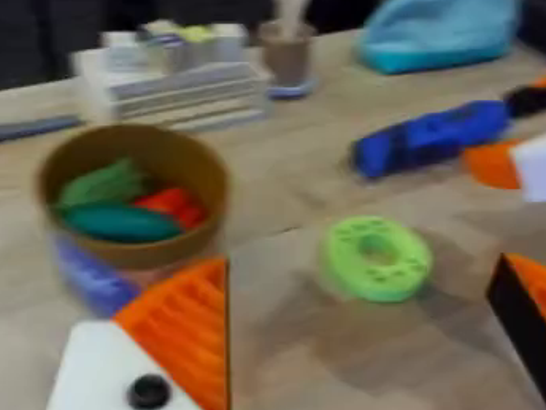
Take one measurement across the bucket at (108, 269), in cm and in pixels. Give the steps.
Actual size ≈ 14.1 cm
Edges: (53, 250), (213, 151)
Apparent size = sqrt((213 - 53)^2 + (250 - 151)^2) = 188 px
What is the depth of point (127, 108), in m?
0.58
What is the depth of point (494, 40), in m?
0.76
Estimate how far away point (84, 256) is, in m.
0.39
